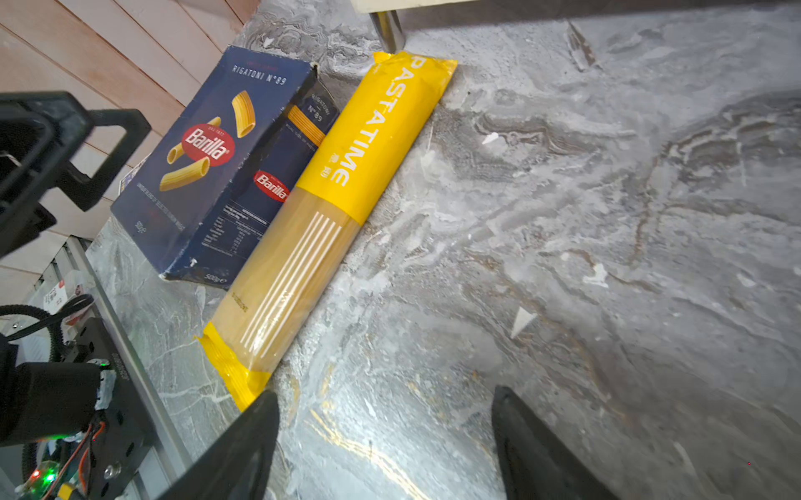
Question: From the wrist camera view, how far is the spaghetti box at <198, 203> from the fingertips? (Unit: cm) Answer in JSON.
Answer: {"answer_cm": 20.7}

